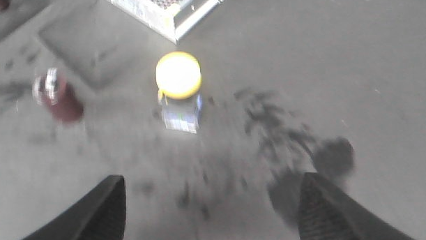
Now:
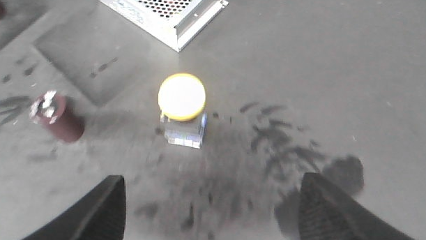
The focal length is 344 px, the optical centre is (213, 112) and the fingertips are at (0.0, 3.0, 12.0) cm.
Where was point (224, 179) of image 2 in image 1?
[218, 159]
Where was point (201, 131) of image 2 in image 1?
[196, 112]
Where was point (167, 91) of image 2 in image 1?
[164, 69]
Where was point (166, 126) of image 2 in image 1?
[163, 107]
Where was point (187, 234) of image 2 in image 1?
[183, 211]
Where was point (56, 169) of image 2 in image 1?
[55, 150]
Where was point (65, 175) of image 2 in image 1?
[65, 156]
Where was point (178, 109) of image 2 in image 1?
[175, 88]
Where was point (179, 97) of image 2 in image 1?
[176, 74]
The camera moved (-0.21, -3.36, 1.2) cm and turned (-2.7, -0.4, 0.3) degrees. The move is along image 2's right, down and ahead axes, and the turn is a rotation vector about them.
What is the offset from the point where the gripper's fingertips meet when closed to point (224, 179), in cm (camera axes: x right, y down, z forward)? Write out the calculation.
Match in image 1: (218, 159)
Lens distortion: small
With the camera's turn undone = (218, 159) rotated by (2.7, 0.4, -0.3) degrees = (221, 143)
Disparity in y = 143 - 179 = -36 px
Pixels from centre = 143 - 112 = 31 px
Depth = (focal length * move down - pixels from centre * move ahead) / disparity = (344 * (-3.36) - 31 * 1.2) / (-36) = (-1155.84 - 37.2) / (-36) = -1193.04 / (-36) = 33.1 cm
Right of the camera = (x - centre x) * depth / focal length = (224 - 213) * 33.1 / 344 = 1.1 cm
Down from the camera = (y - centre y) * depth / focal length = (179 - 112) * 33.1 / 344 = 6.4 cm
Offset = (right, down, depth) - fingertips = (1.1, 6.4, 33.1) - (0.0, 3.0, 12.0) = (1.1, 3.4, 21.1) cm
If I closed now, would that point be between the fingertips? no
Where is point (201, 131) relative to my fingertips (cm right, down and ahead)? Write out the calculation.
Match in image 1: (196, 112)
Lens distortion: small
With the camera's turn undone = (196, 112) rotated by (2.7, 0.4, -0.3) degrees = (198, 96)
Disparity in y = 96 - 131 = -35 px
Pixels from centre = 96 - 112 = -16 px
Depth = (focal length * move down - pixels from centre * move ahead) / disparity = (344 * (-3.36) - (-16) * 1.2) / (-35) = (-1155.84 - (-19.2)) / (-35) = -1136.64 / (-35) = 32.5 cm
Right of the camera = (x - centre x) * depth / focal length = (201 - 213) * 32.5 / 344 = -1.1 cm
Down from the camera = (y - centre y) * depth / focal length = (131 - 112) * 32.5 / 344 = 1.8 cm
Offset = (right, down, depth) - fingertips = (-1.1, 1.8, 32.5) - (0.0, 3.0, 12.0) = (-1.1, -1.2, 20.5) cm
If I closed now, would that point be between the fingertips? no
